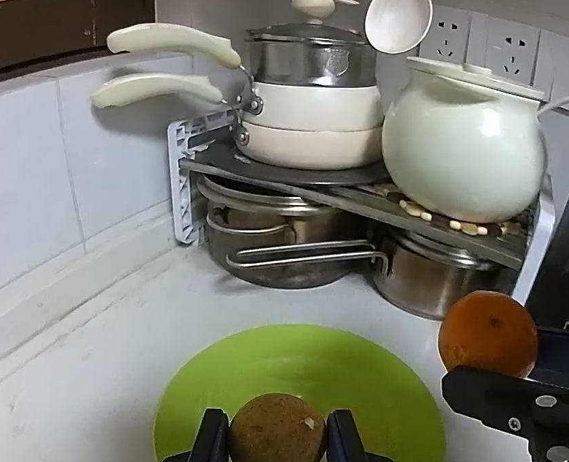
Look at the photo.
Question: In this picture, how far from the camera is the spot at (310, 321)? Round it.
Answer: about 16 inches

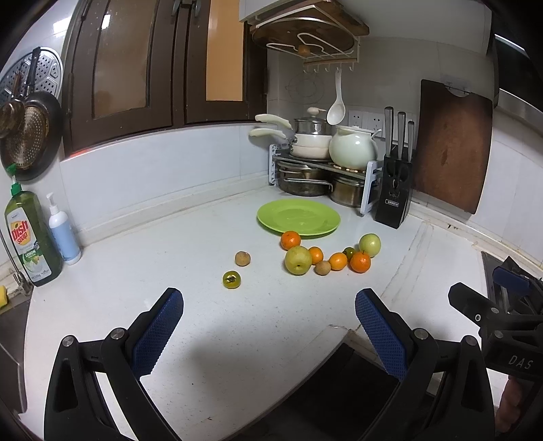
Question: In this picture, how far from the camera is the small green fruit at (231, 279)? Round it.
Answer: about 13 inches

